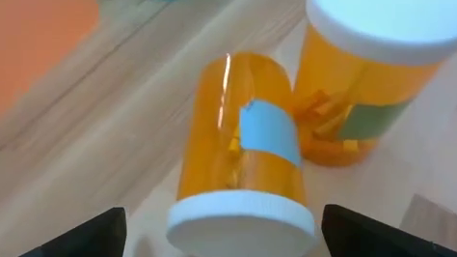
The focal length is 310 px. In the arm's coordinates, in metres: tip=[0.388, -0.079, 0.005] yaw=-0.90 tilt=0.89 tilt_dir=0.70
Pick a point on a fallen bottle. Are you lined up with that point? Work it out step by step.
Fallen bottle: at (241, 172)
Going straight down, the gripper lands at: (222, 219)
Offset right in the image ≈ 0.005 m
Offset up in the image ≈ 0.004 m
Image right, in the arm's axes = (cos(yaw), sin(yaw)) = (cos(-0.90), sin(-0.90)) = (0.622, -0.783)
Image up, in the arm's axes = (-sin(yaw), cos(yaw)) = (0.783, 0.622)
Move = offset right × image right + offset up × image up = 0.005 × (0.622, -0.783) + 0.004 × (0.783, 0.622) = (0.006, -0.001) m
Goal = tip + move = (0.388, -0.079) + (0.006, -0.001) = (0.394, -0.080) m
Length of the move = √(0.006² + (-0.001)²) = 0.006 m
Lined up (within 0.02 m)? 0.006 < 0.02, so yes
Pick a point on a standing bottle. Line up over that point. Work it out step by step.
Standing bottle: at (379, 75)
Going straight down, the gripper lands at: (222, 219)
Offset right in the image ≈ 0.043 m
Offset up in the image ≈ 0.025 m
Image right, in the arm's axes = (cos(yaw), sin(yaw)) = (cos(-0.90), sin(-0.90)) = (0.622, -0.783)
Image up, in the arm's axes = (-sin(yaw), cos(yaw)) = (0.783, 0.622)
Move = offset right × image right + offset up × image up = 0.043 × (0.622, -0.783) + 0.025 × (0.783, 0.622) = (0.046, -0.018) m
Goal = tip + move = (0.388, -0.079) + (0.046, -0.018) = (0.434, -0.097) m
Length of the move = √(0.046² + (-0.018)²) = 0.049 m
Lined up already (within 0.02 m)? 0.049 ≥ 0.02, so no
